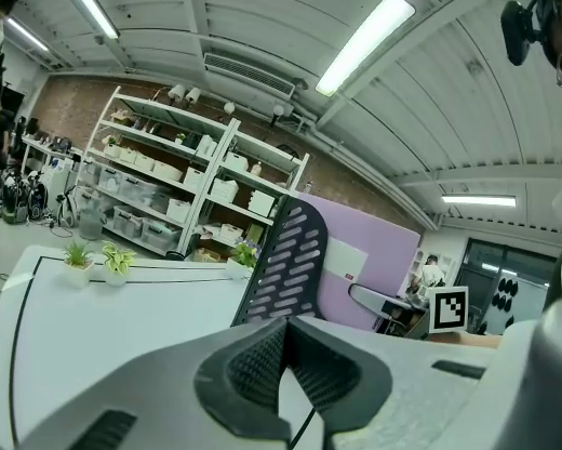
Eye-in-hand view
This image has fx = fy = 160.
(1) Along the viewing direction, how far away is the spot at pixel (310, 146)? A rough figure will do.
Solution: 278 cm
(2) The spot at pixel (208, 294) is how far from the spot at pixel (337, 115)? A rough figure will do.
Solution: 286 cm
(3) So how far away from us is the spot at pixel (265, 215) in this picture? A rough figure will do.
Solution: 208 cm
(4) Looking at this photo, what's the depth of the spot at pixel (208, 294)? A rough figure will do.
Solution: 42 cm
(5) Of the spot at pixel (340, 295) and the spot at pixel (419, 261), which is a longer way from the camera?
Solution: the spot at pixel (419, 261)
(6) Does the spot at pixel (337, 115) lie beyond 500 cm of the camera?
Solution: nope
